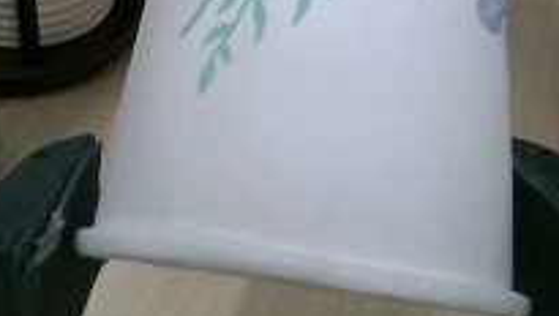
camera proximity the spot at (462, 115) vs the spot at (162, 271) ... the spot at (462, 115)
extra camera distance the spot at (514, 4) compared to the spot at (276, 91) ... 26.5 cm
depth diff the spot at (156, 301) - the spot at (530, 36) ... -13.1 cm
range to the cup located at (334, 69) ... 6.0 cm
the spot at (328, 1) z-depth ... 6.1 cm
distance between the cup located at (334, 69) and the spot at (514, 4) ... 30.0 cm
